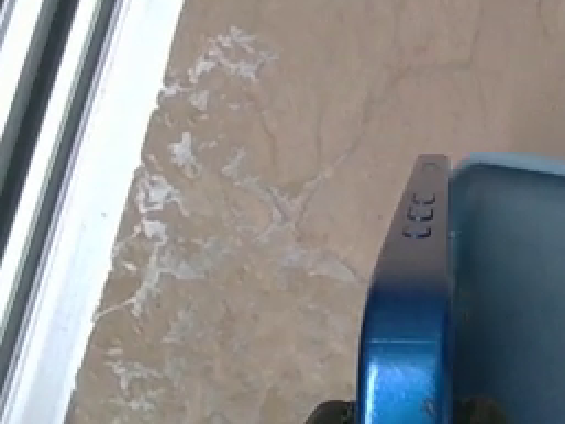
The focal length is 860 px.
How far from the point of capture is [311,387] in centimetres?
28.2

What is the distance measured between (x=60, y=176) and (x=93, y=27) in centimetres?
4.9

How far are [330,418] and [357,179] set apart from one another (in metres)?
0.20

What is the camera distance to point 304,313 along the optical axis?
282 millimetres

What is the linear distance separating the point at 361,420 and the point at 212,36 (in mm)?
218

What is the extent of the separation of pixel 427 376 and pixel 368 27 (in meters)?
0.22

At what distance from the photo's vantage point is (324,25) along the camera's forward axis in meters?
0.28

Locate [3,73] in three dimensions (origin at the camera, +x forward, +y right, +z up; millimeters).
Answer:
(284, -88, 44)

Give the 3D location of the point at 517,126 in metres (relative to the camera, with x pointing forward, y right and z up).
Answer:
(0.279, 0.078, 0.028)

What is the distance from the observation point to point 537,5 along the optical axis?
278 mm

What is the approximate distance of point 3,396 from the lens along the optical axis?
0.943 ft

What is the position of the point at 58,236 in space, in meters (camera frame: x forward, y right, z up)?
(0.285, -0.070, -0.007)

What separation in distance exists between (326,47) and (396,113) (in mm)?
32

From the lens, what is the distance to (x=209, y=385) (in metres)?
0.28

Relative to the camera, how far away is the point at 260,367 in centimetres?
28.3

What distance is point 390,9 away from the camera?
0.28 m

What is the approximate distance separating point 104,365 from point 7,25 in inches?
4.42

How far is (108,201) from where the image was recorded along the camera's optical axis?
28.4 cm
